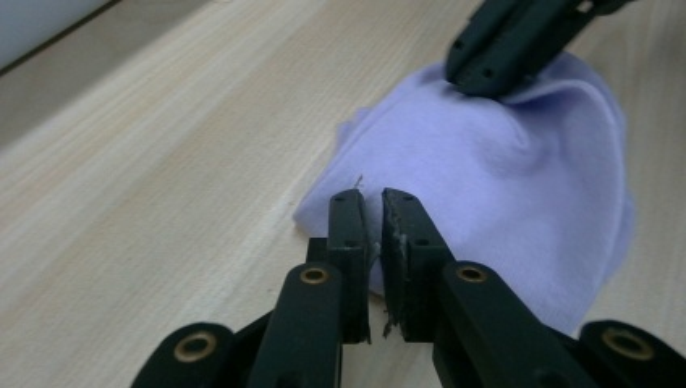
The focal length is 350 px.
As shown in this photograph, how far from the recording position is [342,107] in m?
0.142

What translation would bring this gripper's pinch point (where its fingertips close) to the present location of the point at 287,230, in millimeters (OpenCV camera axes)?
(-28, 5, 5)

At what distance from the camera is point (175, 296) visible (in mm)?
108

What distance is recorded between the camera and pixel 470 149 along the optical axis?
121mm

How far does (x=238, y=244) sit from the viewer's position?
116 millimetres

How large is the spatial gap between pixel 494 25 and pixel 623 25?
4.62 inches

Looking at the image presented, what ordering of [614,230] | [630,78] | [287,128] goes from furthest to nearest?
1. [630,78]
2. [287,128]
3. [614,230]

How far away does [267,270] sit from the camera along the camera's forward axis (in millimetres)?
113

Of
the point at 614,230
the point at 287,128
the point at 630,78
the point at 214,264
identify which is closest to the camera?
the point at 614,230

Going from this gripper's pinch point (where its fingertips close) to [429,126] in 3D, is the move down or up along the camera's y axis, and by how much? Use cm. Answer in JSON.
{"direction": "up", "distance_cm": 3.1}

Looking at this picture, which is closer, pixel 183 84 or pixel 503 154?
pixel 503 154

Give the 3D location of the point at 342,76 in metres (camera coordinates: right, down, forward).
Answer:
(0.000, -0.050, 0.149)

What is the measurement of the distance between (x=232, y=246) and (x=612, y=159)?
0.375 feet

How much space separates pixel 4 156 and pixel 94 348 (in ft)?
0.260

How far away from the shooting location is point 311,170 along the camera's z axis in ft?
0.425

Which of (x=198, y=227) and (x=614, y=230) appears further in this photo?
(x=198, y=227)

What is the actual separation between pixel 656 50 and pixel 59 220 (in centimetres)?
26.3

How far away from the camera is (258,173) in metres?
0.127

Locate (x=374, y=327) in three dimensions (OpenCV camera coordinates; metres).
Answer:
(0.009, 0.040, 0.105)

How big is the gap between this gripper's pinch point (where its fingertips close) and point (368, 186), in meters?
0.016

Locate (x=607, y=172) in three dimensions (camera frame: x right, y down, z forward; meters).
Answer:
(0.072, -0.006, 0.094)

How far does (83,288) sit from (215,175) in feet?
0.174

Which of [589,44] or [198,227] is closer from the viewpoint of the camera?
[198,227]

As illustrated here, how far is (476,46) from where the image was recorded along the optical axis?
0.116 meters

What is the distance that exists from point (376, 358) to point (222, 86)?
117 millimetres

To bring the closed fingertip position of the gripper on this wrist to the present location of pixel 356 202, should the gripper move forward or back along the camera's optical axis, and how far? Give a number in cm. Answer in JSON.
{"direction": "back", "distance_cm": 2.2}

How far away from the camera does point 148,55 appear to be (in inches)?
5.80
